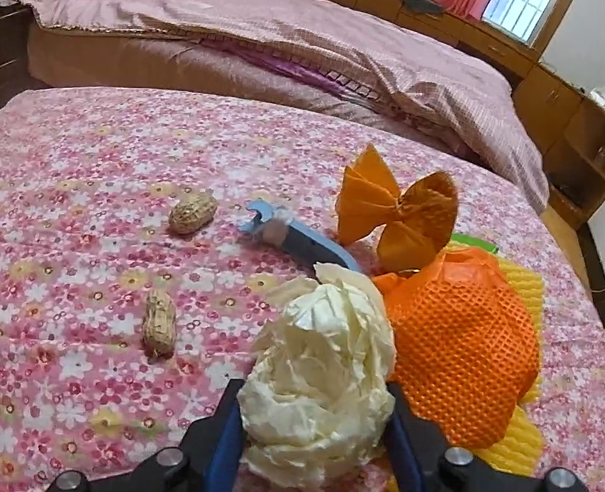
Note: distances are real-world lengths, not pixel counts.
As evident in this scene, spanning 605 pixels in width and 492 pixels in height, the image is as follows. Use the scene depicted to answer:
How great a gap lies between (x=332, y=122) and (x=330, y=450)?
0.946 ft

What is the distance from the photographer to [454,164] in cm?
34.4

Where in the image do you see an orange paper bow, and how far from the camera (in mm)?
(397, 216), 183 mm

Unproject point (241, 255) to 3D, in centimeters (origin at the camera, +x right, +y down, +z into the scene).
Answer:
(-3.0, 0.5, 17.5)

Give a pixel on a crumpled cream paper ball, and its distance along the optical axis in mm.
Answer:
(322, 378), 94 mm

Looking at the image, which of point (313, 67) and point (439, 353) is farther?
point (313, 67)

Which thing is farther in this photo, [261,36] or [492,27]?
[492,27]

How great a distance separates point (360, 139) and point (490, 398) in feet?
0.817

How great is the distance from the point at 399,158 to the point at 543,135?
2737mm

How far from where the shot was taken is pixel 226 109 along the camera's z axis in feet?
0.949

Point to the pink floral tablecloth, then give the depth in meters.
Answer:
(61, 216), 0.164 meters

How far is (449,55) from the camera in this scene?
1.414 m

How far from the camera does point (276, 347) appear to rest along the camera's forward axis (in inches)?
4.03

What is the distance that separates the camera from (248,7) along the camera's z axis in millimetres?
1045

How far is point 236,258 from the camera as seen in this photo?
0.173 m

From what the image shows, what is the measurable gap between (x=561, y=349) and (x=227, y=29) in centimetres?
91.5

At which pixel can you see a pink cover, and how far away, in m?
(294, 47), 0.722 m

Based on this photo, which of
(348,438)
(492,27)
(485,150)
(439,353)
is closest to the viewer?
(348,438)

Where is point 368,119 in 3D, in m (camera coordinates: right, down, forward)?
(0.130, -0.261, 0.692)

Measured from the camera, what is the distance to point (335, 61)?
0.706 metres

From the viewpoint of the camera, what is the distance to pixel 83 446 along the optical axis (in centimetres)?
9.3

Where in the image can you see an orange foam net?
[461,354]
